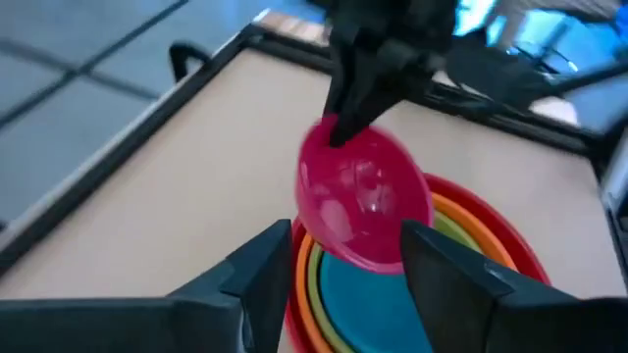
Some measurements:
The distance between the lens and the spot at x=25, y=248 is 14.6 in.
The distance between the lens and the spot at x=46, y=236 is 15.2 in.
The distance between the lens and the spot at x=392, y=297 is 13.4 in.
The distance between the lens and the spot at x=26, y=150 is 61.0 in.
The distance between the lens and the spot at x=116, y=292 is 14.0 in.
The distance between the lens and the spot at x=89, y=148 is 63.0 in.
